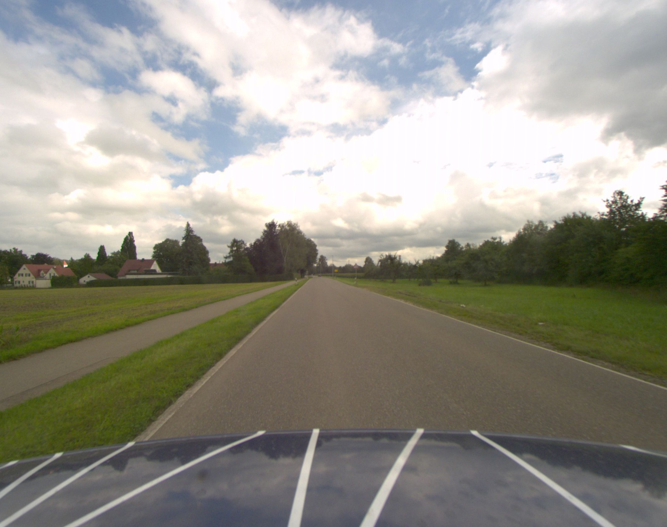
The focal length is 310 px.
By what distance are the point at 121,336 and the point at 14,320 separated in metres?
14.0

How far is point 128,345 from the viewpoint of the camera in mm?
8817

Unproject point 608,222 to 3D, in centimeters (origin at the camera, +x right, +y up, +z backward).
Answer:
(3383, 497, -4042)

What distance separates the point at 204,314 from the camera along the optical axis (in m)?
15.7

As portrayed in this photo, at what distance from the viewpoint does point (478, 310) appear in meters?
13.8

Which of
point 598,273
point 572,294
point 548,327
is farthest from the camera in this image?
point 598,273

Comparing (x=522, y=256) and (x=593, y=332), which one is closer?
(x=593, y=332)

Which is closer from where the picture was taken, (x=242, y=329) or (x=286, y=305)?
(x=242, y=329)

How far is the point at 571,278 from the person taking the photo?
4166cm

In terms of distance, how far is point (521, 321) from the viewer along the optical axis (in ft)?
34.7

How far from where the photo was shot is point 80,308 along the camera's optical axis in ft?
77.0

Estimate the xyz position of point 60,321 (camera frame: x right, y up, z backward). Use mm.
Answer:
(-15334, -3273, -16217)

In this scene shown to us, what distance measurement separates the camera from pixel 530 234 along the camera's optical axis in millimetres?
58277

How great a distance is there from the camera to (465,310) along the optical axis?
46.6 ft

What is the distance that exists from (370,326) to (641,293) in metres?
29.7

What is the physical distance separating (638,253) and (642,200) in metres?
16.4

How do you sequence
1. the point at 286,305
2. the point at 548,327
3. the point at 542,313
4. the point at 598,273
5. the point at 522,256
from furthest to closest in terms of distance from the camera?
the point at 522,256 > the point at 598,273 > the point at 286,305 > the point at 542,313 > the point at 548,327

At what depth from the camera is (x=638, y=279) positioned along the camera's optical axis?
30149 millimetres

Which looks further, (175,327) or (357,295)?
(357,295)

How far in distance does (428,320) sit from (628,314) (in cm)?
712

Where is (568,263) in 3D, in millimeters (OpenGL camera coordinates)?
(33868, -82, -46836)

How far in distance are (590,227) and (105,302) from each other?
55.9 metres

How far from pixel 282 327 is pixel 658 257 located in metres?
30.9
